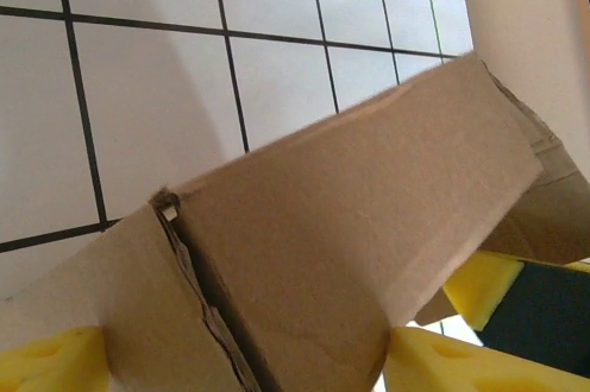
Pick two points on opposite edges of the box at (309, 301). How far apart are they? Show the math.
Physical size ≈ 4.8 cm
Endpoints: (218, 169), (370, 390)
Size in the image = √((370 − 218)² + (390 − 169)²) = 268 px
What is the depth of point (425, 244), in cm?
10.5
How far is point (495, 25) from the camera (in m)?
0.57
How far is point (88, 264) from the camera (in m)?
0.09
